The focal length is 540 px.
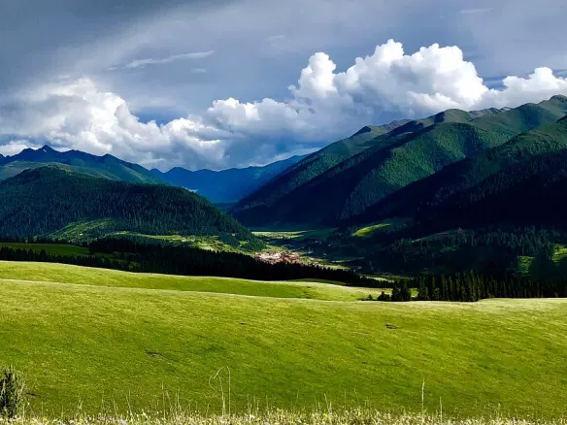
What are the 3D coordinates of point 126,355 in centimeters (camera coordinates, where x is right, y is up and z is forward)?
(-1245, -1140, 4092)

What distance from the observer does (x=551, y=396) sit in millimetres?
50650

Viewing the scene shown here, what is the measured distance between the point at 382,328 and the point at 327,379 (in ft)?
57.6

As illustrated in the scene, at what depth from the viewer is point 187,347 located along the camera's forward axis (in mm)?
45590

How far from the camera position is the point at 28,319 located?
43.9m

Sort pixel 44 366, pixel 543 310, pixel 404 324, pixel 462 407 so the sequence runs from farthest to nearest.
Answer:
pixel 543 310
pixel 404 324
pixel 462 407
pixel 44 366

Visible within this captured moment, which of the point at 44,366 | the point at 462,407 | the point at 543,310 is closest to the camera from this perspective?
the point at 44,366

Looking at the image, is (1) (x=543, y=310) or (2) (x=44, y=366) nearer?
(2) (x=44, y=366)

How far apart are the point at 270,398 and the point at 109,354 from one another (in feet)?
42.1

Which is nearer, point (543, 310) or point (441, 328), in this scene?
point (441, 328)

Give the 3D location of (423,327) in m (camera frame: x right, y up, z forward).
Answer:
(15.32, -13.29, 64.38)

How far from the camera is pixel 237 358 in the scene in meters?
45.5

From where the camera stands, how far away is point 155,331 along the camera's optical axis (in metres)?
47.6

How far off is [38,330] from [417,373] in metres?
33.3

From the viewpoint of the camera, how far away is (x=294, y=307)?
212 feet

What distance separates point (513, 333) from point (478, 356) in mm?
12007

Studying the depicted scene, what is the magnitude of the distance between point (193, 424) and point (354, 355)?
40.3 metres

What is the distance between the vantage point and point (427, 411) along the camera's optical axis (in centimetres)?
3911

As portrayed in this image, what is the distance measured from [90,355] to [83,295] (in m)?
17.3

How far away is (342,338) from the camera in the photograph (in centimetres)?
5557

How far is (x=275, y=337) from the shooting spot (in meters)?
52.1

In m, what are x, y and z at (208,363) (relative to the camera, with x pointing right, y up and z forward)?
(-6.30, -12.46, 43.43)

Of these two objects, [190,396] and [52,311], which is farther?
[52,311]
